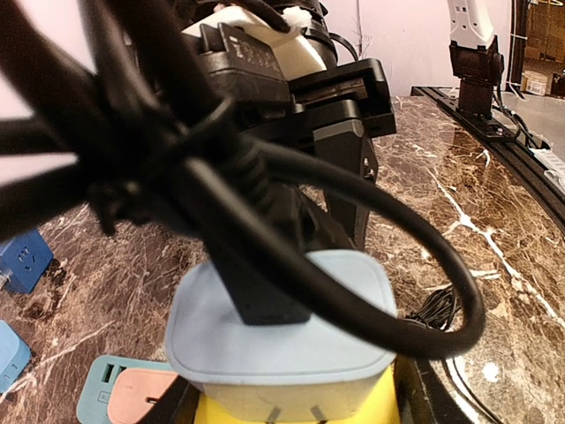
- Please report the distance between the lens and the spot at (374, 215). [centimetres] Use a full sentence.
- In this image, the depth of the spot at (374, 215) is roughly 27.6 cm.
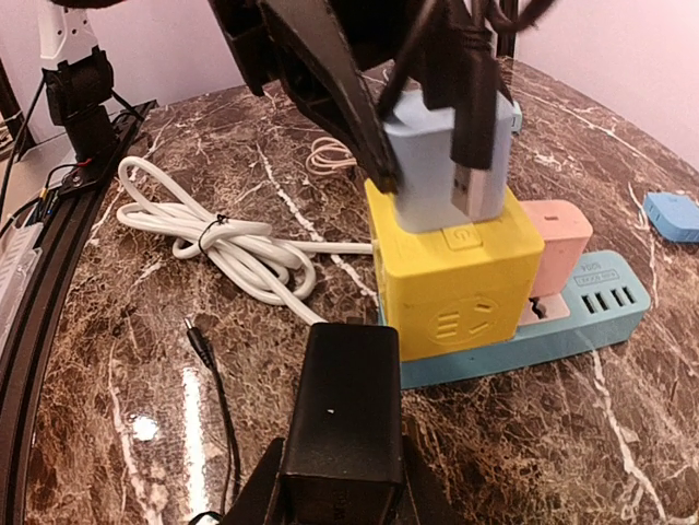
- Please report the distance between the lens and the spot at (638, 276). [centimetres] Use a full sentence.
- In this image, the depth of the spot at (638, 276) is roughly 21.7 cm.
